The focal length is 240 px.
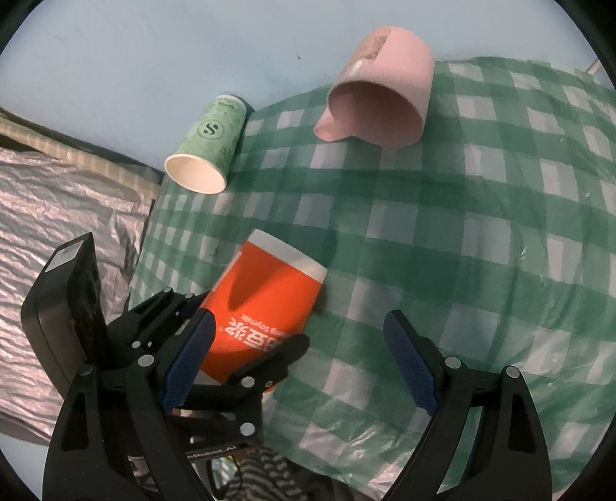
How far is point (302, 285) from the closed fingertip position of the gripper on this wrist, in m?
0.023

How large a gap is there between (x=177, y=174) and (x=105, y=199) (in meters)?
0.433

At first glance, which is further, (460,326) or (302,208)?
(302,208)

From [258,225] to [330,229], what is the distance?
0.277 ft

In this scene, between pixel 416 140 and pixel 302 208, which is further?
pixel 302 208

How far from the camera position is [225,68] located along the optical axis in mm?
234

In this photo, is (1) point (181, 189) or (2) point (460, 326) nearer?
(2) point (460, 326)

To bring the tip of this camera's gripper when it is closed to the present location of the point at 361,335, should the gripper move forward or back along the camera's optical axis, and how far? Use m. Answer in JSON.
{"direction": "forward", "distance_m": 0.027}

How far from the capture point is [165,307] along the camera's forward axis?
0.149 m

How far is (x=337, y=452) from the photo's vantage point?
13.5 centimetres

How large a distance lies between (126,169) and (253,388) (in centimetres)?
64.4

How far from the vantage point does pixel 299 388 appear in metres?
0.171

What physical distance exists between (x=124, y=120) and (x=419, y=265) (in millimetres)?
560

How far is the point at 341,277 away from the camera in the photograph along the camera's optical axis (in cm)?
17.6

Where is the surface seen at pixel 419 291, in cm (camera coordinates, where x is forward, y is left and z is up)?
(14.0, -7.9, -2.6)

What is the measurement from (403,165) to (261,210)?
5.73 inches

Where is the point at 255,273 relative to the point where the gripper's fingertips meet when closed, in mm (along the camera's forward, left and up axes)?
(12, 27, 23)

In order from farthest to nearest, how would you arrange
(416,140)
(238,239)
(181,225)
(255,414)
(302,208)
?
(181,225), (238,239), (302,208), (416,140), (255,414)

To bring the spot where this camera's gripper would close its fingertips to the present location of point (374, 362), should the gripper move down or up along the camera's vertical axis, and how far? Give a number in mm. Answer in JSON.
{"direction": "down", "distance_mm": 40}

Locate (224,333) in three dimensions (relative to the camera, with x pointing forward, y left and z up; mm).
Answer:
(129, 44, -48)

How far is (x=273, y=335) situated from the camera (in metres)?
0.136

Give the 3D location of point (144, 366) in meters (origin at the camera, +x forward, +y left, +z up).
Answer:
(0.062, 0.052, -0.039)

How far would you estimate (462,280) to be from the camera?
12.5 centimetres

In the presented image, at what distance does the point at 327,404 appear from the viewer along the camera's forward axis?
154mm

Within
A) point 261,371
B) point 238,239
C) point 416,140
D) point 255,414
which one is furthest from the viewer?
point 238,239

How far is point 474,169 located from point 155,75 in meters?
0.409

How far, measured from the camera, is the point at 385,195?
0.170 meters
